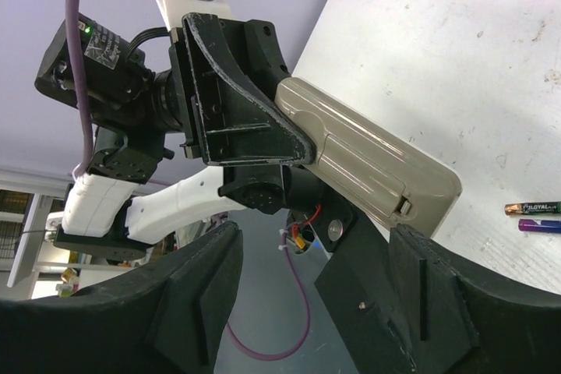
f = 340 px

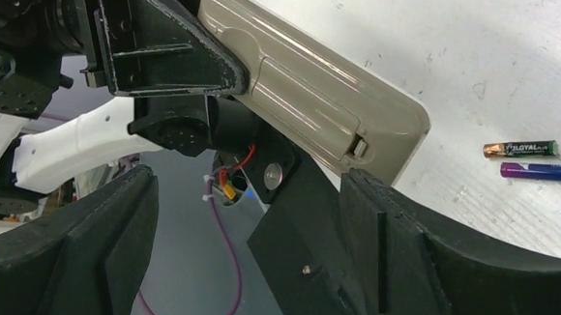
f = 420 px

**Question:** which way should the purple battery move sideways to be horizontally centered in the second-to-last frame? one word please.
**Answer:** Left.

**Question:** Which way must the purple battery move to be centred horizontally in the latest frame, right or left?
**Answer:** Left.

